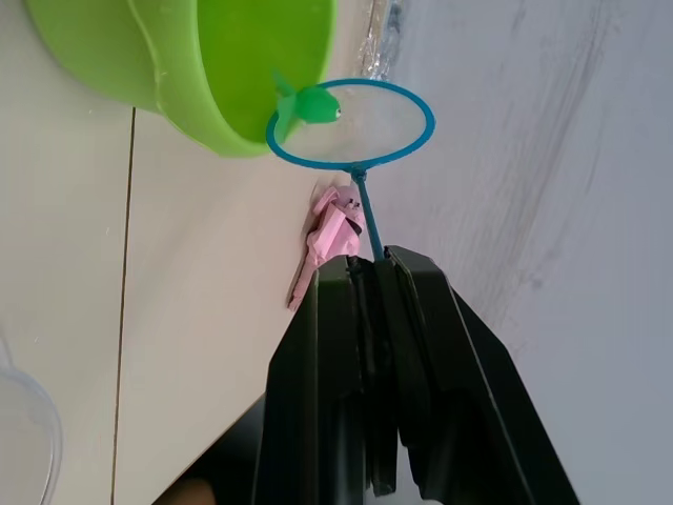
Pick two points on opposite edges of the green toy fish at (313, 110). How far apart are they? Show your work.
Real span ≈ 3.1 cm
Opposite edges: (275, 108), (340, 113)
Apparent span = √((340 - 275)² + (113 - 108)²) = 65 px
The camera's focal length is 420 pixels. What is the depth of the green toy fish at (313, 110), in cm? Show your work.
Depth = focal length · real span / apparent span = 420 · 3.1 / 65 = 20.0 cm
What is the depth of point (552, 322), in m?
0.66
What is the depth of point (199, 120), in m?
0.17
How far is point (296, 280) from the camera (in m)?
0.56
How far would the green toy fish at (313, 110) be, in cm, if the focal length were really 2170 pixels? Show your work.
Depth = focal length · real span / apparent span = 2170 · 3.1 / 65 = 103.5 cm
